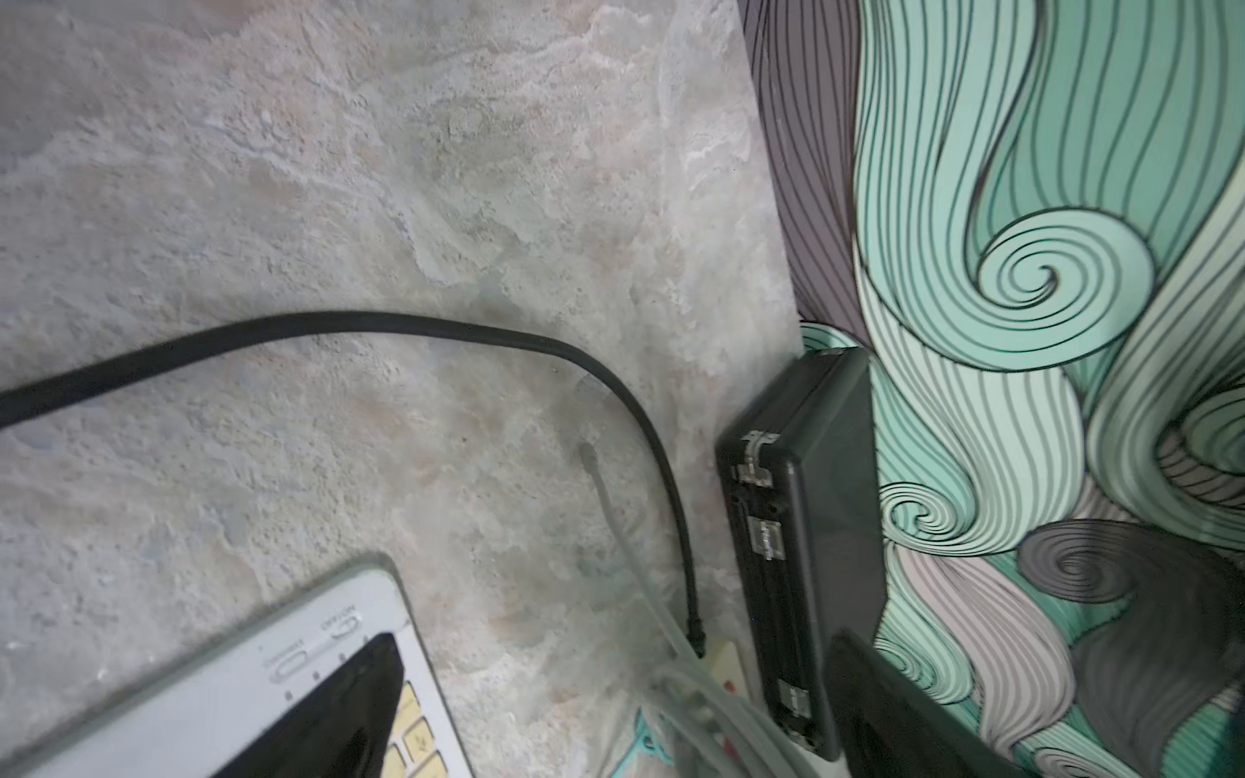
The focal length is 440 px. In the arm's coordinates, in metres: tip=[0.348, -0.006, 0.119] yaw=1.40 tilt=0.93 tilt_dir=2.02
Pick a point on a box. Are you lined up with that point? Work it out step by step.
Box: at (801, 539)
Going straight down, the gripper lands at: (404, 538)
Offset right in the image ≈ 0.251 m
Offset up in the image ≈ -0.042 m
Image right, in the arm's axes = (cos(yaw), sin(yaw)) = (cos(1.40), sin(1.40)) = (0.170, 0.985)
Image up, in the arm's axes = (-sin(yaw), cos(yaw)) = (-0.985, 0.170)
Move = offset right × image right + offset up × image up = 0.251 × (0.170, 0.985) + (-0.042) × (-0.985, 0.170) = (0.084, 0.240) m
New position = tip + move = (0.348, -0.006) + (0.084, 0.240) = (0.432, 0.234) m
Distance to move = √(0.084² + 0.240²) = 0.254 m
Lined up (within 0.02 m)? 0.254 ≥ 0.02, so no
